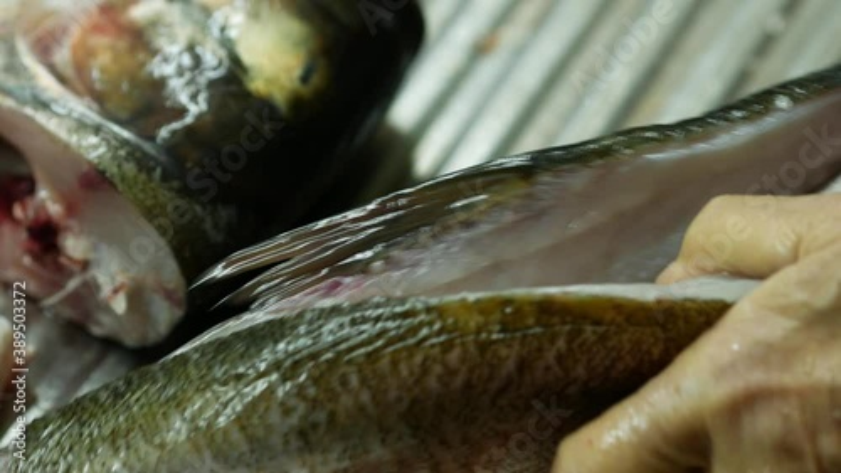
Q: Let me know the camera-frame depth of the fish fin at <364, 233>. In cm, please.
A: 44.8 cm.
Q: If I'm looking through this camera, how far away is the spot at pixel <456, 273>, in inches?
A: 17.8 in.
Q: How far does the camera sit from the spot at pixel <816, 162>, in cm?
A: 51.8 cm.
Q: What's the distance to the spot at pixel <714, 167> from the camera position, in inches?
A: 19.5 in.
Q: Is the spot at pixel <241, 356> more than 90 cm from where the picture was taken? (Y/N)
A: N.
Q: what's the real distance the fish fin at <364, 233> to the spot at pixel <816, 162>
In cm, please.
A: 17.4 cm.
